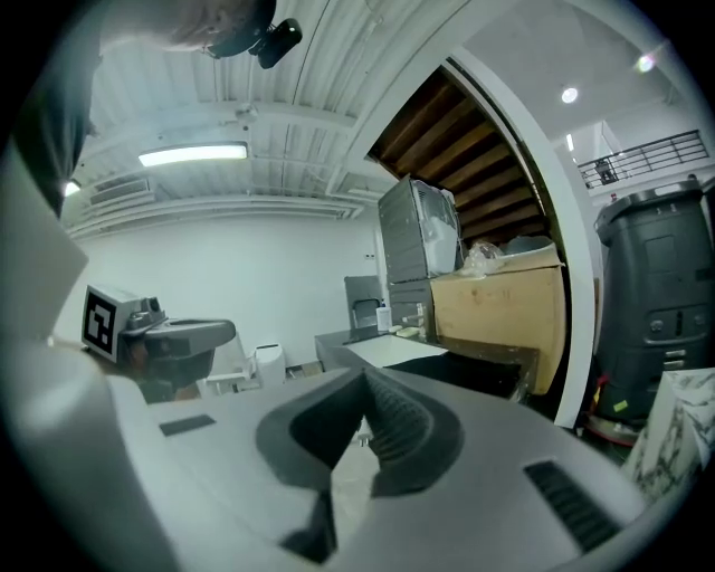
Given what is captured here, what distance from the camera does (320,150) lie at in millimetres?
1770

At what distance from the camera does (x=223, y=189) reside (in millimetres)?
1986

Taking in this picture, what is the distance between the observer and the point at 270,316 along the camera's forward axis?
238.0 cm

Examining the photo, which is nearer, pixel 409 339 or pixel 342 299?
pixel 409 339

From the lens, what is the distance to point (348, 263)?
3.07 metres

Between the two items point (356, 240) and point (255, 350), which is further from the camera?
point (356, 240)

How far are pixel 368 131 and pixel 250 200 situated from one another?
5.990 ft

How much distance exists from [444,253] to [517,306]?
80.7 centimetres

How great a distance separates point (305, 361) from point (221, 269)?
195.2 cm

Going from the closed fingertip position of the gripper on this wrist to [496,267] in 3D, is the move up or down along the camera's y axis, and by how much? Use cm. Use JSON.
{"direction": "up", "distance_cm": 12.9}

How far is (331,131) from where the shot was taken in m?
1.51

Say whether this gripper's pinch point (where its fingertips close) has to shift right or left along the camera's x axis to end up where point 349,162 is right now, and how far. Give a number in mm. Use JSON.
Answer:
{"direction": "left", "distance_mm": 168}

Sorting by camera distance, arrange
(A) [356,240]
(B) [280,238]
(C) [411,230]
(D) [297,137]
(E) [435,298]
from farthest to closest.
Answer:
(A) [356,240] > (B) [280,238] > (D) [297,137] > (C) [411,230] > (E) [435,298]

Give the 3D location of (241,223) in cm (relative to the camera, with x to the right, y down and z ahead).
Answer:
(-197.1, -98.9, 230.6)

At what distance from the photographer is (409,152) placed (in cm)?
167.3

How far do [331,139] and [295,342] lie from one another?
2.87 metres

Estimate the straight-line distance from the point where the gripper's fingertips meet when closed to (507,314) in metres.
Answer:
0.63

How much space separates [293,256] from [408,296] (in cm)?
207.2

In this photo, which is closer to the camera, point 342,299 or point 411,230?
point 411,230

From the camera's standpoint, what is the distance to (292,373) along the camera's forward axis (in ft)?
7.24

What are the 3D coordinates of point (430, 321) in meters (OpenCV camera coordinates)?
(0.350, 0.189, 0.835)

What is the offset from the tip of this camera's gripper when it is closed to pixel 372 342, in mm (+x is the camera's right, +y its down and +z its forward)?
(56, 254, 766)

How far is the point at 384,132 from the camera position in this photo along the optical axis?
5.115ft

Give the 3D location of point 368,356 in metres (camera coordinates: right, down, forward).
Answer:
(0.019, 0.297, 0.663)

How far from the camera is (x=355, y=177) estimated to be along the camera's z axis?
224.7 cm

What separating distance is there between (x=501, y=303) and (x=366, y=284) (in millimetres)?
2595

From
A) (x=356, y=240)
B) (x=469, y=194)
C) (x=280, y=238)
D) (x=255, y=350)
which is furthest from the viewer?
(x=356, y=240)
